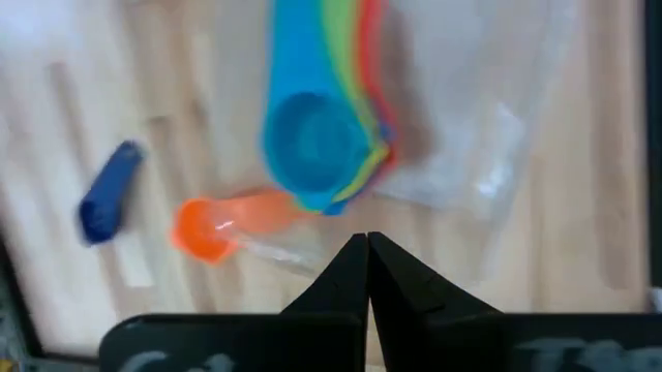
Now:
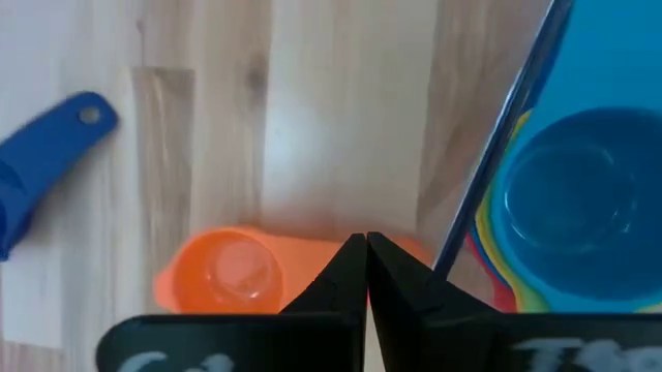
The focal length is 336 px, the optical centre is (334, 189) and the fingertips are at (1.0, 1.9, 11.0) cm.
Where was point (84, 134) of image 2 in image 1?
[127, 165]
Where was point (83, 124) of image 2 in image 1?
[126, 160]
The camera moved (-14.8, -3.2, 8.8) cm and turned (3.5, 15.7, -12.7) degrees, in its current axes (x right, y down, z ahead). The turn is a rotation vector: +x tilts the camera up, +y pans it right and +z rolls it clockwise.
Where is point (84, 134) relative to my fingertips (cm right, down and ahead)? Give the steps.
In image 1: (127, 165)
Lens distortion: small
With the camera's turn undone = (127, 165) rotated by (-3.5, -15.7, 12.7) degrees = (-15, 115)
Parallax in x = -15 − 84 = -99 px
Pixels from centre = -15 − 334 = -349 px
Depth = (focal length × move right − pixels from centre × move ahead) / parallax = (336 × (-14.8) − (-349) × 8.8) / (-99) = (-4972.8 − (-3071.2)) / (-99) = -1901.6 / (-99) = 19.2 cm
Right of the camera ≈ -14.5 cm
Down from the camera ≈ -3.2 cm
From the fingertips = (right, down, depth) − fingertips = (-14.5, -3.2, 19.2) − (1.0, 1.9, 11.0) = (-15.5, -5.1, 8.2) cm
Would the fingertips close on that exact spot? no
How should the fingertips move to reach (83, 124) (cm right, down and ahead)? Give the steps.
In image 1: (126, 160)
Lens distortion: small
With the camera's turn undone = (126, 160) rotated by (-3.5, -15.7, 12.7) degrees = (-15, 108)
Parallax in x = -15 − 83 = -98 px
Pixels from centre = -15 − 334 = -349 px
Depth = (focal length × move right − pixels from centre × move ahead) / parallax = (336 × (-14.8) − (-349) × 8.8) / (-98) = (-4972.8 − (-3071.2)) / (-98) = -1901.6 / (-98) = 19.4 cm
Right of the camera ≈ -14.7 cm
Down from the camera ≈ -3.8 cm
From the fingertips = (right, down, depth) − fingertips = (-14.7, -3.8, 19.4) − (1.0, 1.9, 11.0) = (-15.7, -5.7, 8.4) cm
Would the fingertips close on that exact spot? no
